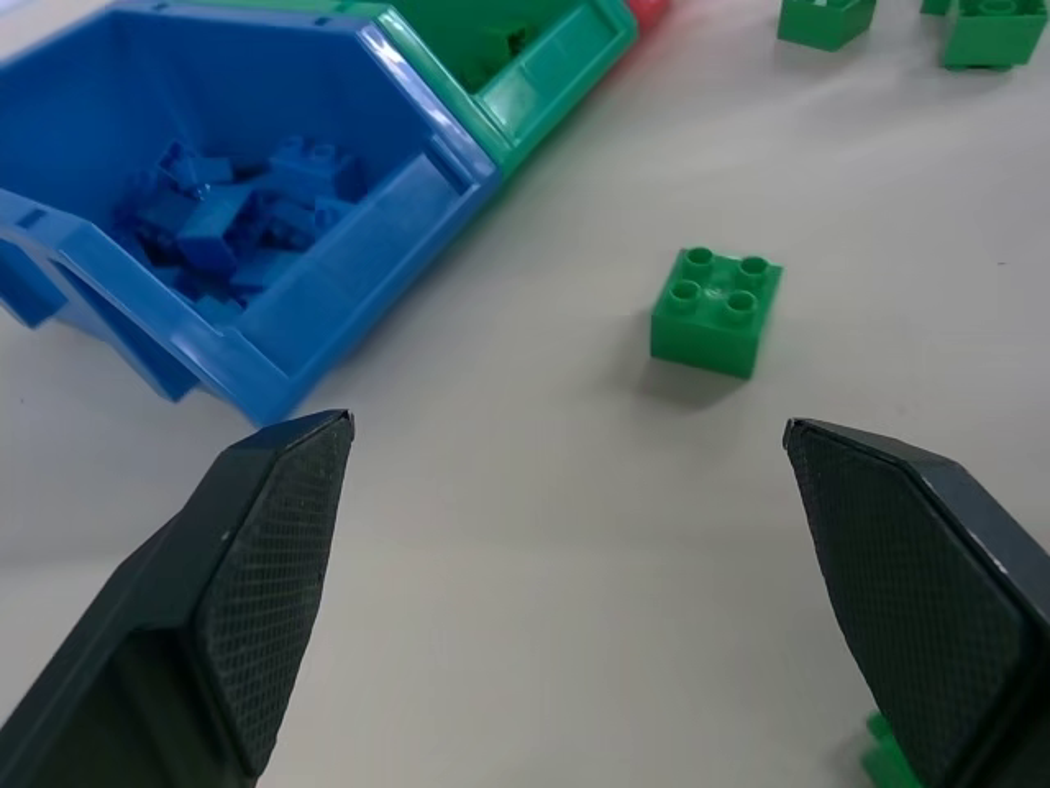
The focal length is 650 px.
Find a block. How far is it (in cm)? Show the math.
Position in the image: (716, 299)
Edges: (659, 295), (764, 322)
Size in the image = √((764 - 659)² + (322 - 295)²) = 108 px
True size ≈ 3.1 cm
Depth = focal length · true size / size in the image = 650 · 3.1 / 108 = 18.7 cm
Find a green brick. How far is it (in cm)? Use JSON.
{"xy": [993, 33], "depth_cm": 26.4}
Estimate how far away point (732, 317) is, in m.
0.184
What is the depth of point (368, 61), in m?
0.216
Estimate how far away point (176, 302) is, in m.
0.165
